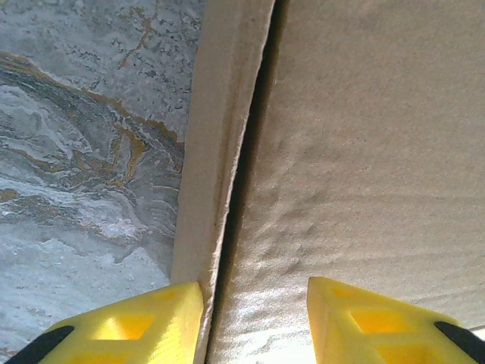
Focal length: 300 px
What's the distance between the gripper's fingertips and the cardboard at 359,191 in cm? 7.9 cm
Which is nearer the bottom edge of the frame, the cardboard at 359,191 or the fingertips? the fingertips
